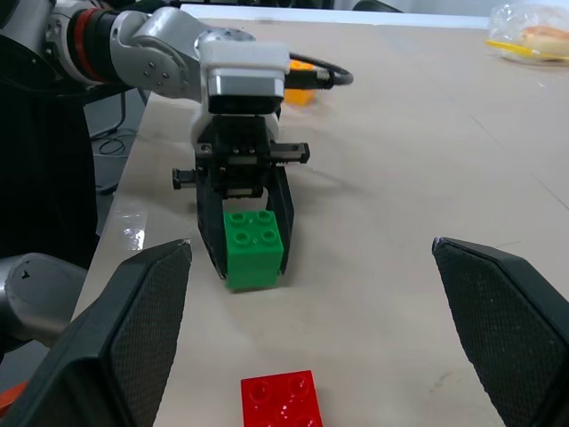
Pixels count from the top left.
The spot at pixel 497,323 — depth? Roughly 7.4 centimetres.
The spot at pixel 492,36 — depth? Roughly 59.9 centimetres.
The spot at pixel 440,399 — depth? Roughly 16.6 centimetres.
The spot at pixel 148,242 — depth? Roughly 24.0 centimetres.
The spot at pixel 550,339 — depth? Roughly 6.0 centimetres.
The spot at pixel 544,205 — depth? Roughly 29.0 centimetres.
